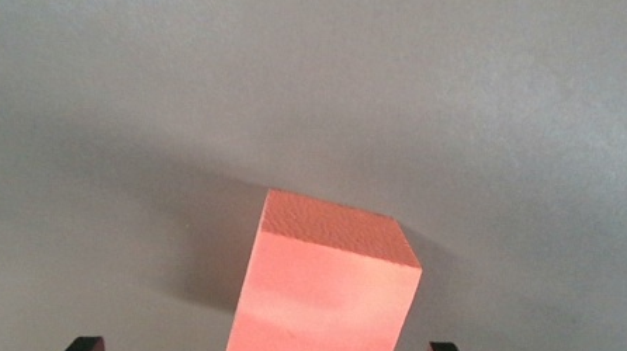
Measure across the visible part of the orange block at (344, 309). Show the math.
Real span ≈ 5.9 cm
Edge pixels: (244, 283), (402, 324)
Span in pixels = sqrt((402 - 244)^2 + (324 - 283)^2) = 163 px
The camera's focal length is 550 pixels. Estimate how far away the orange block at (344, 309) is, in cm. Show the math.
Depth = focal length * real span / span in pixels = 550 * 5.9 / 163 = 19.9 cm
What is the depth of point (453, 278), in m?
0.26
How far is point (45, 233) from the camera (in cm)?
25.2
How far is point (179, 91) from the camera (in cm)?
23.9
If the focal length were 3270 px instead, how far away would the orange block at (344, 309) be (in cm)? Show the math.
Depth = focal length * real span / span in pixels = 3270 * 5.9 / 163 = 118.4 cm
